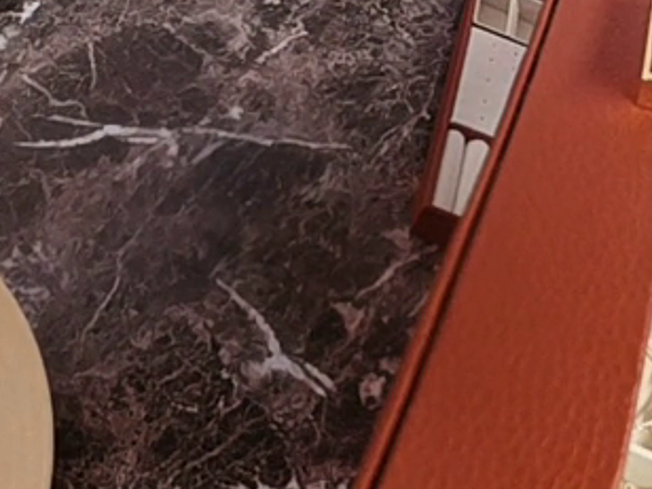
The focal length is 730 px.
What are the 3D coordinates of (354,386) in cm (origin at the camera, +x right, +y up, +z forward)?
(1.2, -6.1, 31.0)

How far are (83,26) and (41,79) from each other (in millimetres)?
46

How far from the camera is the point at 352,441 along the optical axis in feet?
0.972

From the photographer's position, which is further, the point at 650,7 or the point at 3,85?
the point at 3,85

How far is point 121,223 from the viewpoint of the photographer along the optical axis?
32.6 centimetres

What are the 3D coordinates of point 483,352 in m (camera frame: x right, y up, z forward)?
(0.019, -0.013, 0.085)

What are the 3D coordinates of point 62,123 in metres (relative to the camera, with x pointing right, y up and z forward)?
(-0.133, 0.060, 0.348)

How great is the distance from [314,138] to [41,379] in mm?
191

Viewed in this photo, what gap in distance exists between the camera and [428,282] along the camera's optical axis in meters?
0.346

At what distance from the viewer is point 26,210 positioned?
31.8cm

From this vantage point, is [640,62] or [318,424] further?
[318,424]

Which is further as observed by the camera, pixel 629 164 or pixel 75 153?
pixel 75 153

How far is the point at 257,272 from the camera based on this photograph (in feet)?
1.078

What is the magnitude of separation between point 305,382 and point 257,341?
0.027 metres

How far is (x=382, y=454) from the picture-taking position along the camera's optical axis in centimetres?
7.8

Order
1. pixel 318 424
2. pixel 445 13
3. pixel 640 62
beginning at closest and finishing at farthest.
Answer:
1. pixel 640 62
2. pixel 318 424
3. pixel 445 13

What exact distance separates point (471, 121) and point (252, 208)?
126 mm

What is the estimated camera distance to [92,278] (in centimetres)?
30.9

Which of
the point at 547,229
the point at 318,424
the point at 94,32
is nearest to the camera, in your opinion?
the point at 547,229

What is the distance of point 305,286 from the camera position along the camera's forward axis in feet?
1.084

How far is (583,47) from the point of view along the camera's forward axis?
0.120 meters

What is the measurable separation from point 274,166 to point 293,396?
0.120m

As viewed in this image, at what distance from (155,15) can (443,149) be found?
184 millimetres
